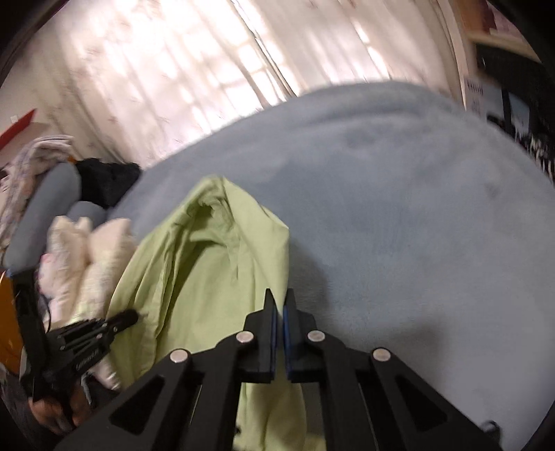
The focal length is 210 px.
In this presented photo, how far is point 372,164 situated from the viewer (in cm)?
29.6

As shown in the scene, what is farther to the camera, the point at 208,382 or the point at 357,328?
the point at 357,328

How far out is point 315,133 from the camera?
1.419 ft

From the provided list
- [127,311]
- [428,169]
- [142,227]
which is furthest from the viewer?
[142,227]

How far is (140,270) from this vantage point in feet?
0.712

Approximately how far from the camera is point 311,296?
0.207 metres

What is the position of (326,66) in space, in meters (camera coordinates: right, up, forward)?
(0.203, 0.722, 0.659)

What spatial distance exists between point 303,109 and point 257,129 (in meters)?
0.162

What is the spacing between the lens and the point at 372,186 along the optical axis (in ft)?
0.879

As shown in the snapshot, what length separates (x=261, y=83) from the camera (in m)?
0.763

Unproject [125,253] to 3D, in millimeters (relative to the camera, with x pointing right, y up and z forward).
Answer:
(-248, -24, 280)

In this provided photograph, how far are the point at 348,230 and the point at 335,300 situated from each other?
0.087m

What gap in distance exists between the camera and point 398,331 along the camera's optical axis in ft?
0.496

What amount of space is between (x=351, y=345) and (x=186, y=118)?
114.9 centimetres

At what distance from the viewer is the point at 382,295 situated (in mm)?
178

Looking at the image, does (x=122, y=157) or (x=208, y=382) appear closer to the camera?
(x=208, y=382)

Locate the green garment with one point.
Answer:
(215, 264)

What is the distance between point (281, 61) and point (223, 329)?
0.960 m
